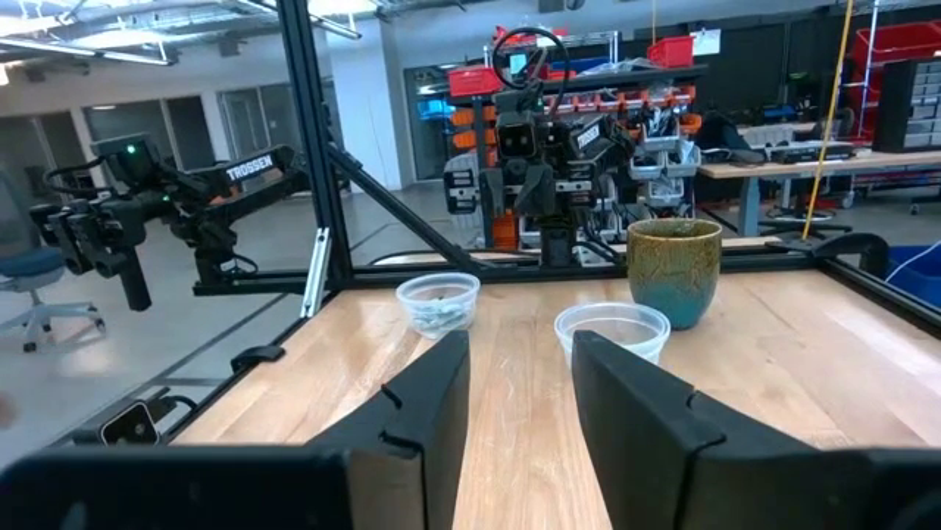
Give me a length estimate for the cup located at (674, 245). Measure in millimetres. Roughly is fine. Don't use digits.

One hundred twenty-nine millimetres

